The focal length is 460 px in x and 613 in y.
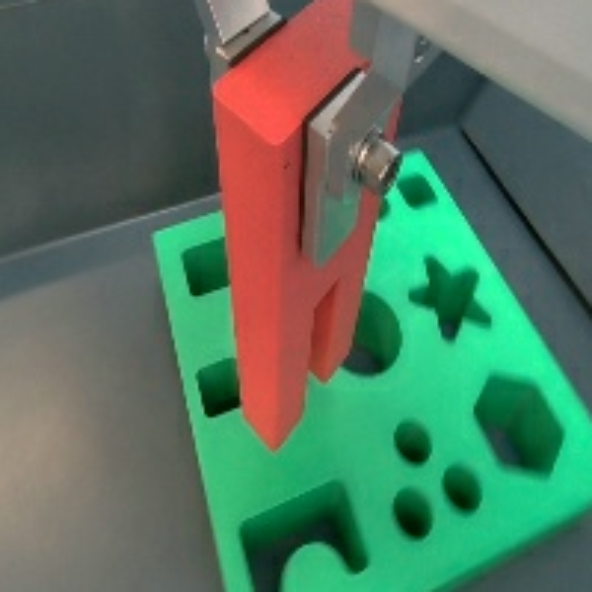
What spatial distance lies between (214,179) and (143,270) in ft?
0.305

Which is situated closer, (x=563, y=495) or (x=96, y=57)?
(x=563, y=495)

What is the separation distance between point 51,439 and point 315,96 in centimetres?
28.0

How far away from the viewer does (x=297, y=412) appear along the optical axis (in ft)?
0.732

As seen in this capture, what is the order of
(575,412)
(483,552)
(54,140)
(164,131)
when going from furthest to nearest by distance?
(164,131), (54,140), (575,412), (483,552)

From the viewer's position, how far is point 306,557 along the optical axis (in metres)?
0.238

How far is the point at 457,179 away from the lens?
1.495ft

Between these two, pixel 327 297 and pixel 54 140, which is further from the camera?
pixel 54 140

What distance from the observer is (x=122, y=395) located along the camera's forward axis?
1.066 feet

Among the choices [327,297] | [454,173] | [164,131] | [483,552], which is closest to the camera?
[327,297]

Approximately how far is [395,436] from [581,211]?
9.29 inches

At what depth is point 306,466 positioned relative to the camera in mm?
261

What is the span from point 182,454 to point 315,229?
218 millimetres

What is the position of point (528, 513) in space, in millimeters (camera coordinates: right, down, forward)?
(126, 89, 258)

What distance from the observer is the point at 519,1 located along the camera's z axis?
6.7cm

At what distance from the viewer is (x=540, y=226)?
0.417 meters

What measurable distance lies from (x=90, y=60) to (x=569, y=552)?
0.413 metres

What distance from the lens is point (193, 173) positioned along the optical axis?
0.408 m

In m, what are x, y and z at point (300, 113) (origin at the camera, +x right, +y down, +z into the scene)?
(0.001, -0.033, 0.111)

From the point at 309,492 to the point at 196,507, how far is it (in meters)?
0.083

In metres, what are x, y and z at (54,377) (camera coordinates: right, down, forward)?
(-0.177, 0.045, 0.327)

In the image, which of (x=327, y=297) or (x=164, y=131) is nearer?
(x=327, y=297)

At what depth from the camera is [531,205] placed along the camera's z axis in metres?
0.425
